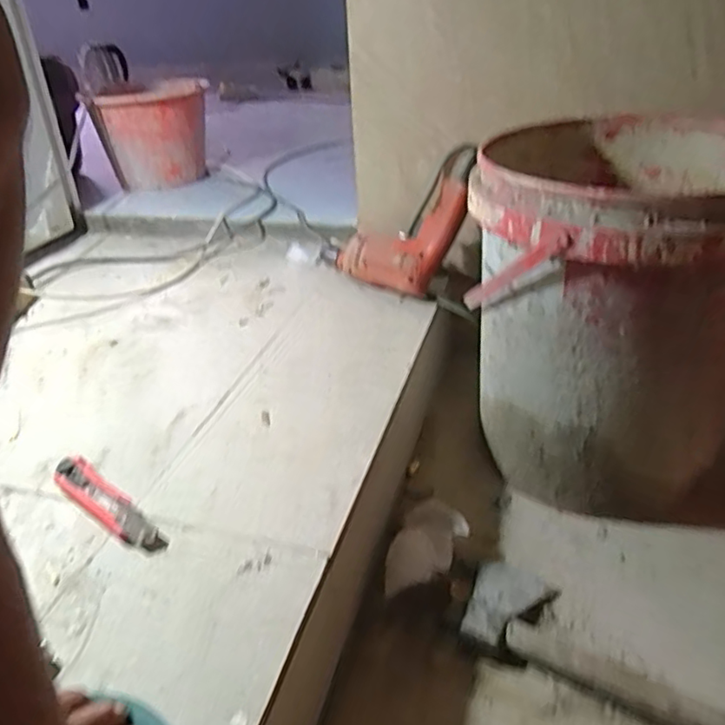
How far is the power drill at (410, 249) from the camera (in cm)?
90.7
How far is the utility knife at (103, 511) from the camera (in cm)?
55.8
